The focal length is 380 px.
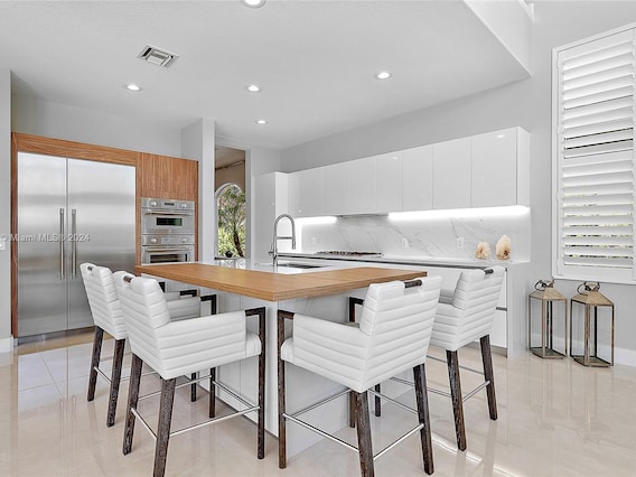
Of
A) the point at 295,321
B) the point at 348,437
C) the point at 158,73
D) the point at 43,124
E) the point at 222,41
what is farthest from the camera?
the point at 43,124

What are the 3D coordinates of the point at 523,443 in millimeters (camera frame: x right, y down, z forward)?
(1043, 1046, 1962)

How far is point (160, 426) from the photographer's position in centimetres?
155

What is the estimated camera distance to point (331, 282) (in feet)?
5.81

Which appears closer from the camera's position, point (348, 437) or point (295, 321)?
point (295, 321)

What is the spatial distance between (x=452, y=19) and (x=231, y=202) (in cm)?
657

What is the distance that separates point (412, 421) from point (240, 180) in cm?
680

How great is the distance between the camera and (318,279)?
6.24 feet

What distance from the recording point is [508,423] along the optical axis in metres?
2.16

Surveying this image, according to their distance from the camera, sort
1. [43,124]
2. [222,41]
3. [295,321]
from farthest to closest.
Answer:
1. [43,124]
2. [222,41]
3. [295,321]

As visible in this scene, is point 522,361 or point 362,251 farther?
point 362,251

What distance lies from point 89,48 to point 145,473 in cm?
303

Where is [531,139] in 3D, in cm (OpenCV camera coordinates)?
(203, -95, 368)

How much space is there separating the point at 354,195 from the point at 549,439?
3406 mm

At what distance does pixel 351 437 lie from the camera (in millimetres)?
2003

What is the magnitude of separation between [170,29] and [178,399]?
2569 mm

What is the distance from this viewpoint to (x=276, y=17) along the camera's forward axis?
2567 mm

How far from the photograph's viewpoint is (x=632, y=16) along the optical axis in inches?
124

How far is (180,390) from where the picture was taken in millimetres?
2571

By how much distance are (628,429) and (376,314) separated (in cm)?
181

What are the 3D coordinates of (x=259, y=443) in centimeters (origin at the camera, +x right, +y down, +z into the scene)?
(-28, 98, 179)

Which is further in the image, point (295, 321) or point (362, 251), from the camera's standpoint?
point (362, 251)

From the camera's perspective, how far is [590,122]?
3324mm
